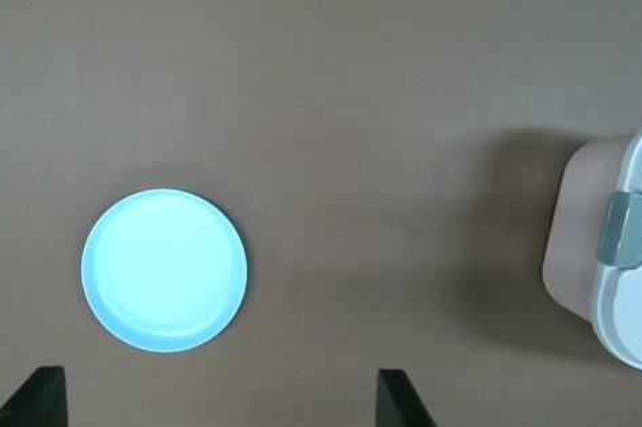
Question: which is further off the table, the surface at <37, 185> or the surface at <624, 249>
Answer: The surface at <624, 249>.

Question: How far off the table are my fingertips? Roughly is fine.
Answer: Approx. 44 centimeters.

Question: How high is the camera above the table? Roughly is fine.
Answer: Approx. 60 centimeters.

